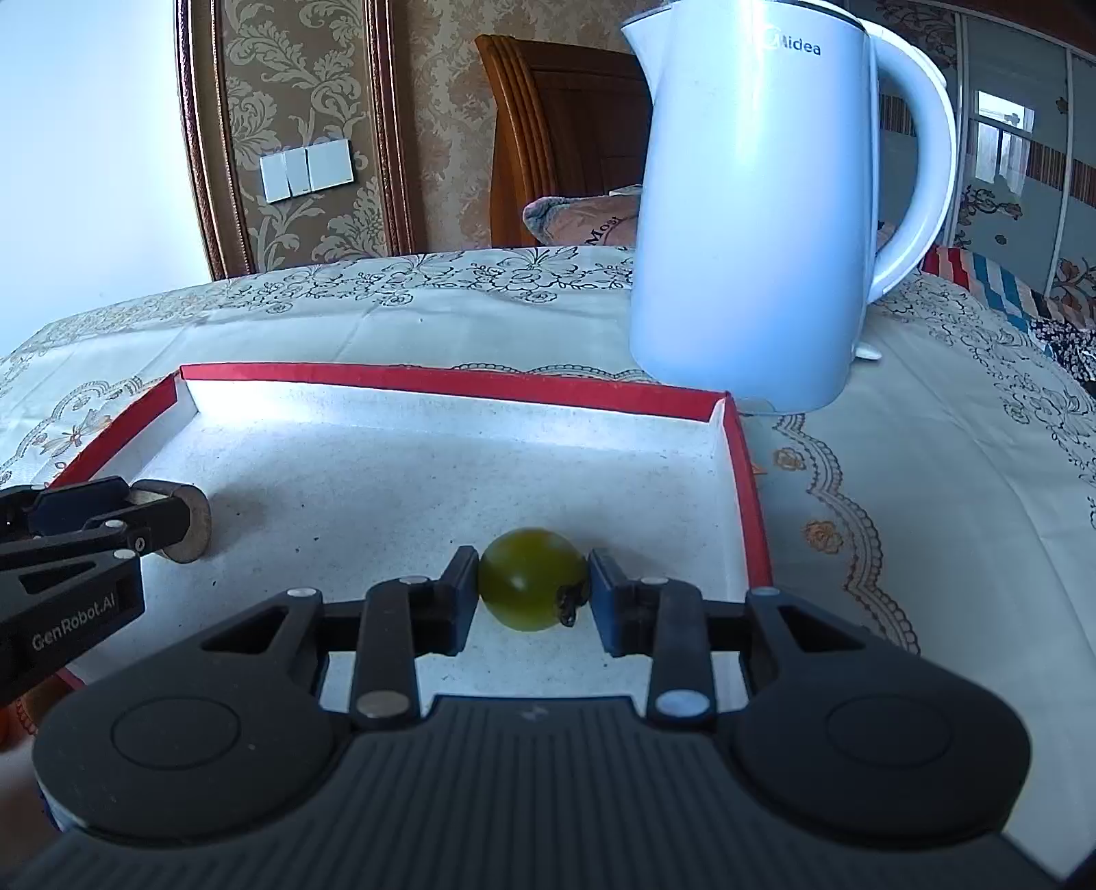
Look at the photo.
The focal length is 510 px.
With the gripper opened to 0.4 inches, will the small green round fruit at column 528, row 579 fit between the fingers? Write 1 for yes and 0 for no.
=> 0
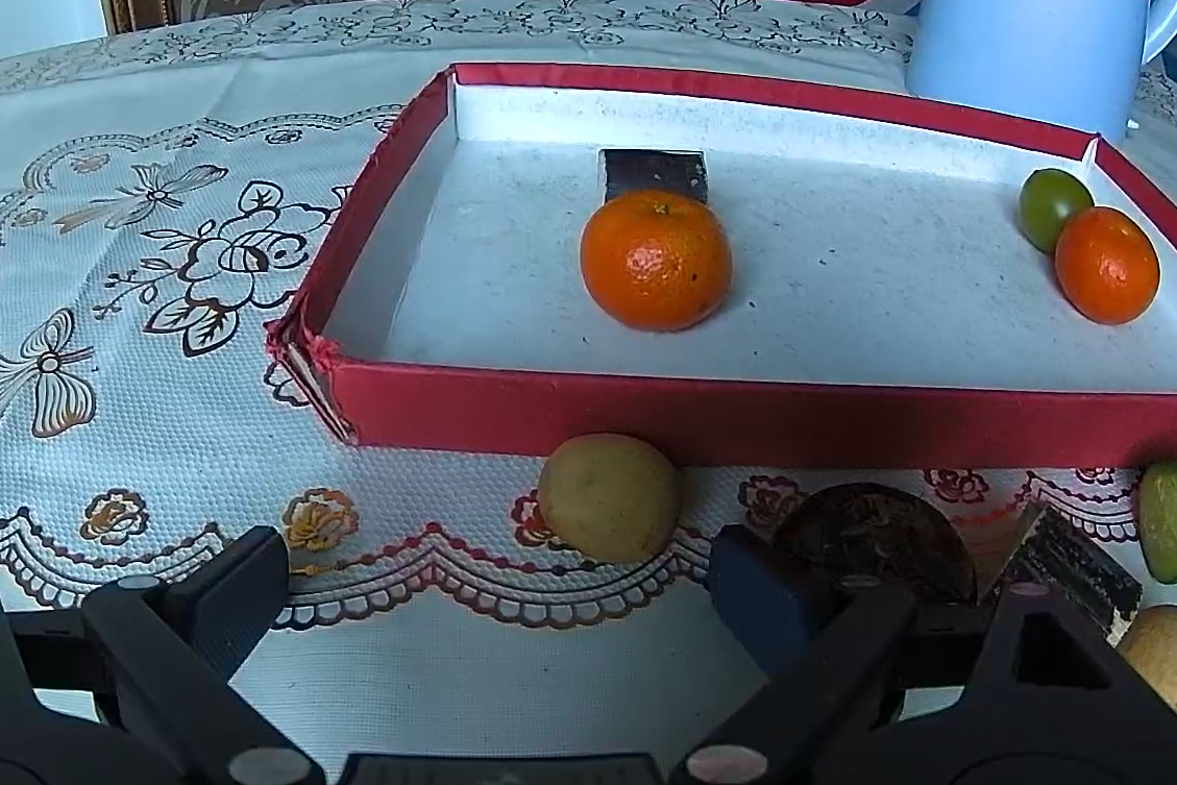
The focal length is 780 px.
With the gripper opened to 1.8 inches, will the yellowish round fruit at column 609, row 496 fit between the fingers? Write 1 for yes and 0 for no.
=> 1
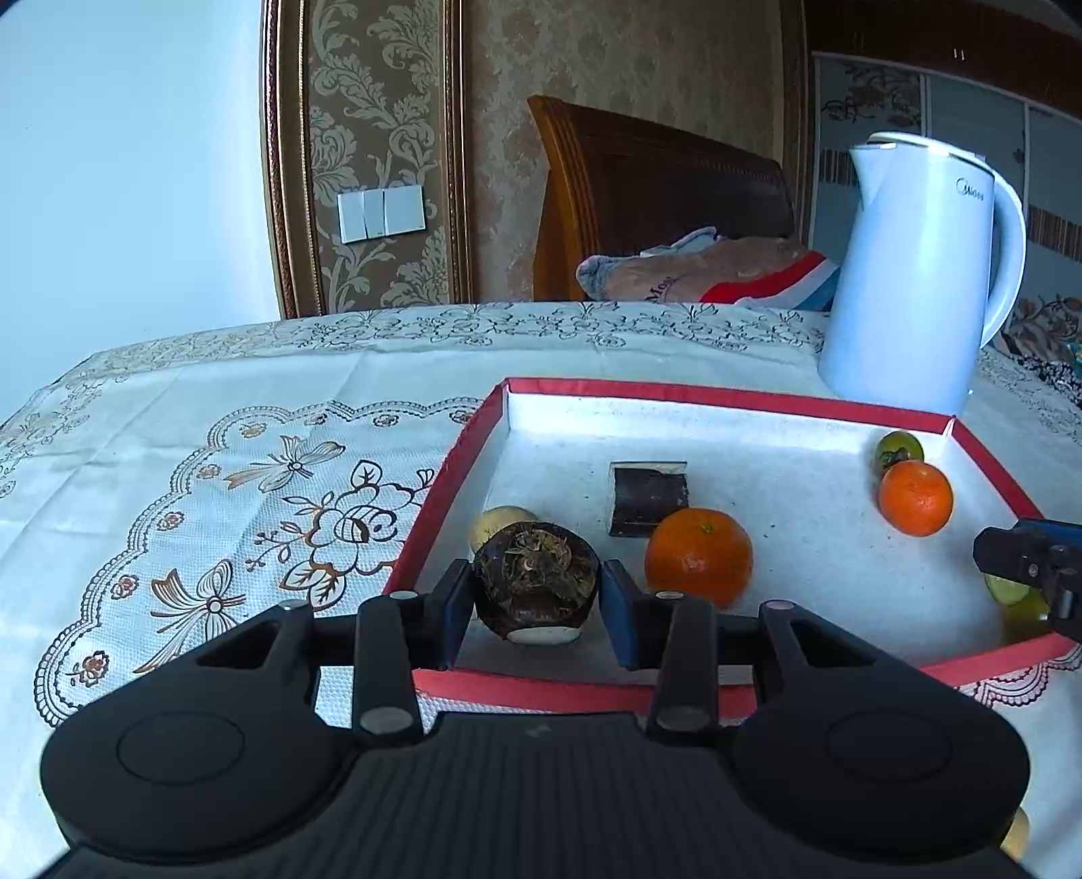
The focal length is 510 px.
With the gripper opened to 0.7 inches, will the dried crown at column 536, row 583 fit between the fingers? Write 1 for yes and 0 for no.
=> 0
